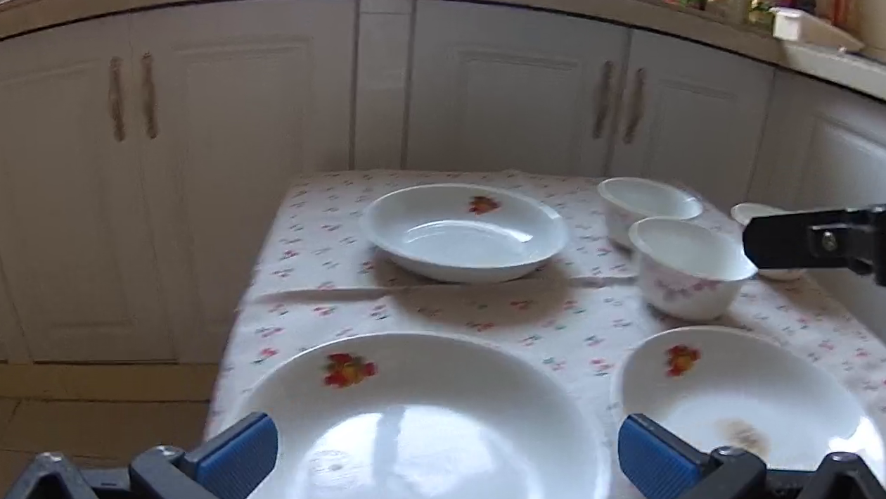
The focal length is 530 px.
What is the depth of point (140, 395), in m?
0.974
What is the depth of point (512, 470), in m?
0.257
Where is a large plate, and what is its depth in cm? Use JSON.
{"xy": [718, 385], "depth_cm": 31.6}
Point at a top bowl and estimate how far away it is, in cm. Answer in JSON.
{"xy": [448, 232], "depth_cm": 51.2}
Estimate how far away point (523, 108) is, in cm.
84.8
